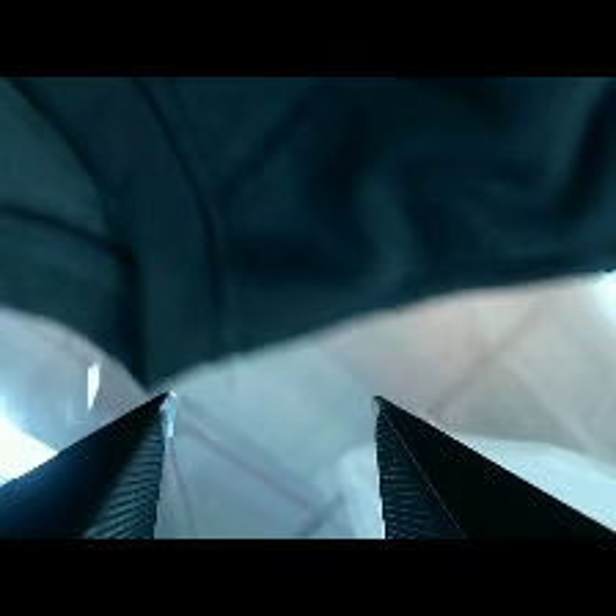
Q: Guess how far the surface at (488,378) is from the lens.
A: 9.0 inches
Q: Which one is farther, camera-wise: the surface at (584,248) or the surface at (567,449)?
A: the surface at (567,449)
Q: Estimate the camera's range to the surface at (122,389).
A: 7.9 inches
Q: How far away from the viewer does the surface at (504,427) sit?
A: 9.5 inches
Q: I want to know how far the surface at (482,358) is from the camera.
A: 8.9 inches
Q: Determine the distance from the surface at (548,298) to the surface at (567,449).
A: 2.9 inches
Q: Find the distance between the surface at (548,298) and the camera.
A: 8.6 inches
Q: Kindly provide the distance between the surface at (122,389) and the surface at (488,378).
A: 5.1 inches
